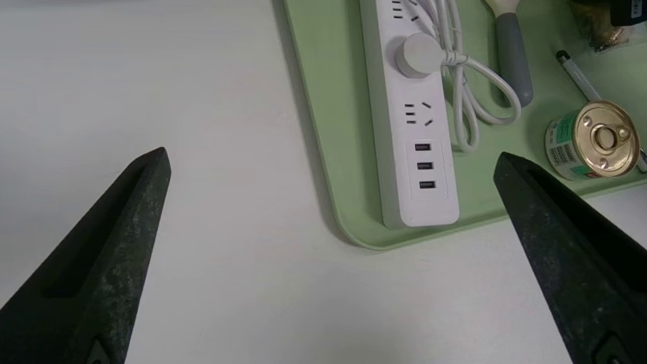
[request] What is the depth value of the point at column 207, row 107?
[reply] 318 millimeters or so.
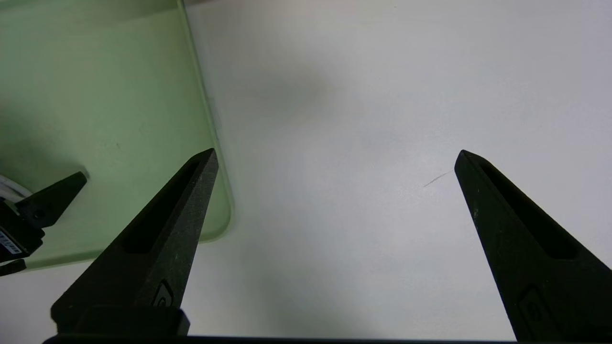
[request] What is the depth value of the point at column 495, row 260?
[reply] 88 millimeters or so.
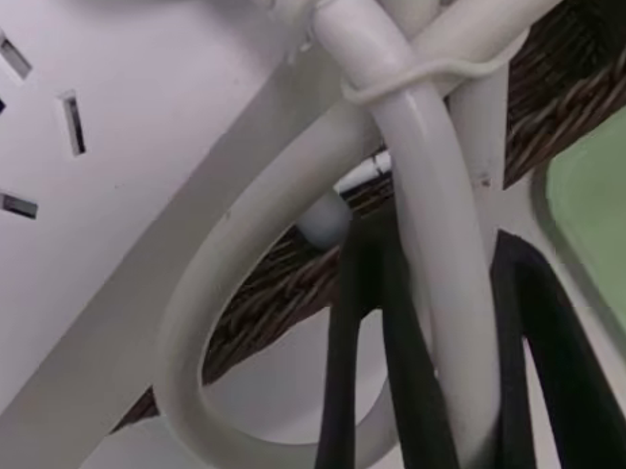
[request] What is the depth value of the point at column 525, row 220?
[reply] 378 millimeters or so.
